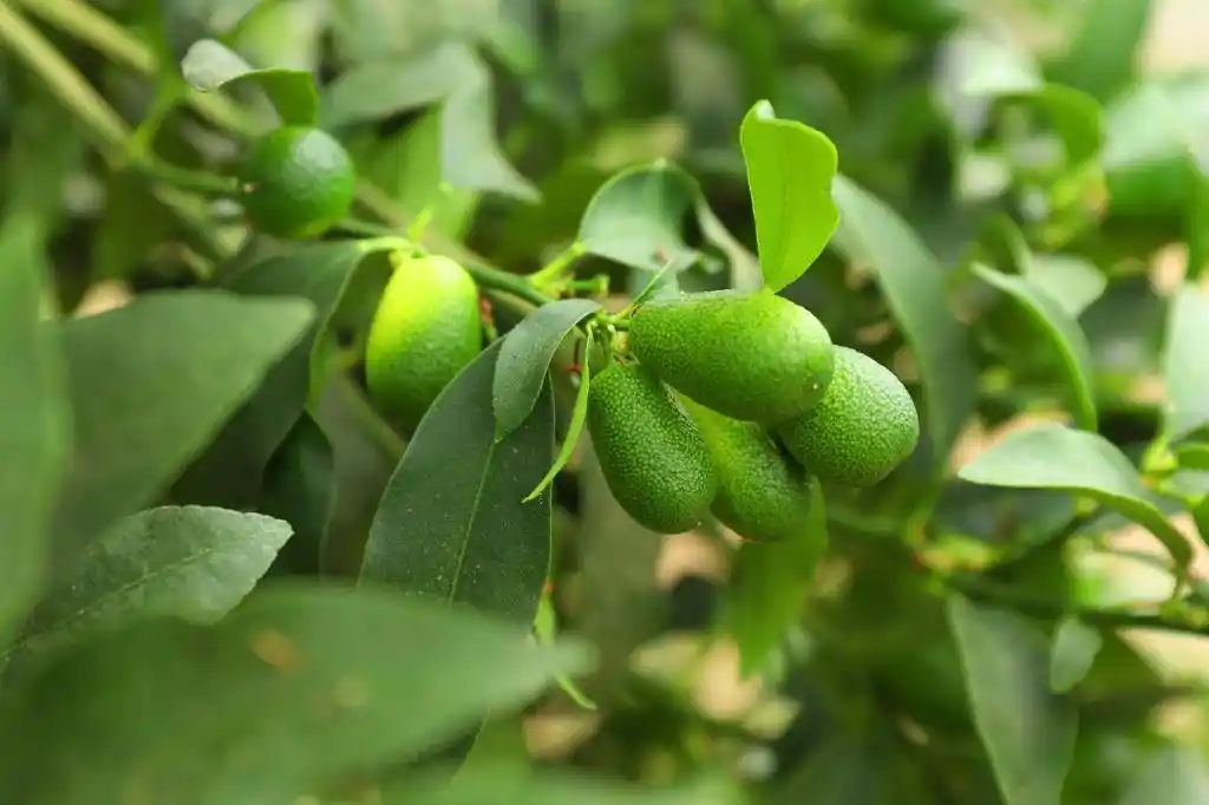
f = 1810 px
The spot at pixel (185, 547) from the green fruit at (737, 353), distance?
around 8.1 cm
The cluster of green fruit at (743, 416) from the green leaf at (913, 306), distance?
around 10.2 cm
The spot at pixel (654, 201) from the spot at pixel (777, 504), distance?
around 8.5 cm
